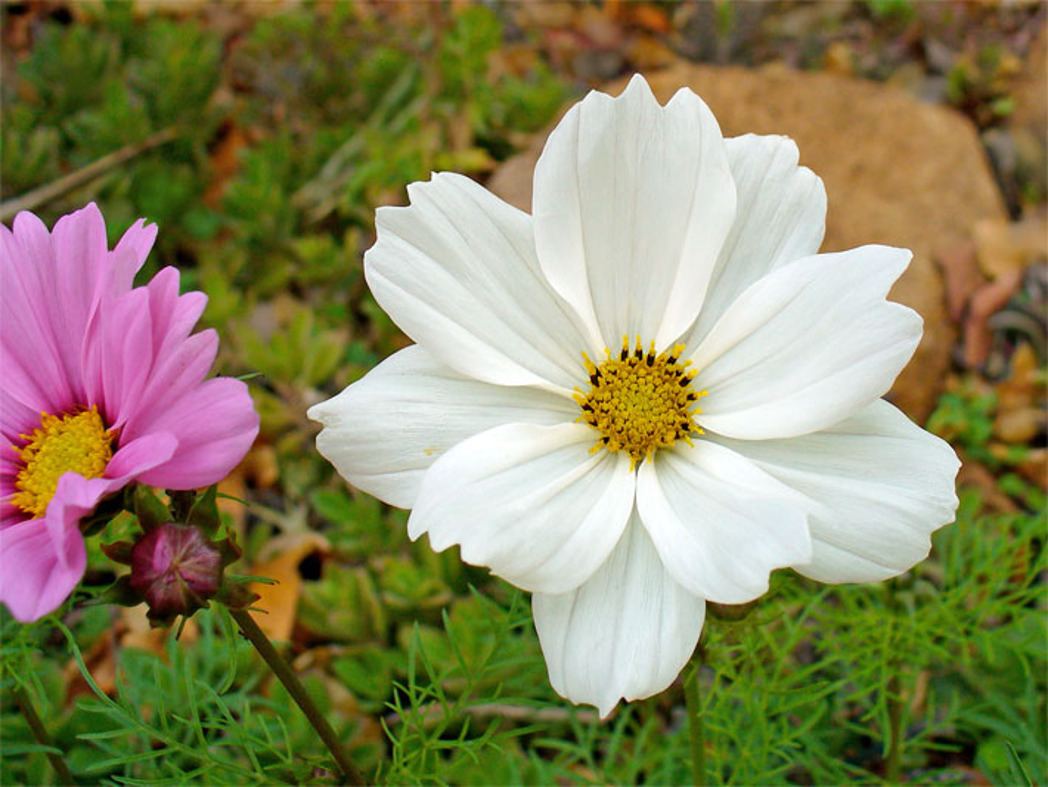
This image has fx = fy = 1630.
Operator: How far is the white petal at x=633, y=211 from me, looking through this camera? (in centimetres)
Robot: Looks like 19.0 cm.
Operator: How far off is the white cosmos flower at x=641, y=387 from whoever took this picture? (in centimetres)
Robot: About 18.9 cm from the camera.
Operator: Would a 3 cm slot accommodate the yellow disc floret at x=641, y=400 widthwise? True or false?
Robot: True.
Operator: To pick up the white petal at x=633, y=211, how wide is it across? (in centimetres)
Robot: The white petal at x=633, y=211: about 2.3 cm.
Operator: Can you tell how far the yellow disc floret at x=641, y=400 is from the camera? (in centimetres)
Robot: Around 18.9 cm.
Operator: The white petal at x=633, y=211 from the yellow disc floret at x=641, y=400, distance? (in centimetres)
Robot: Approximately 2.2 cm.
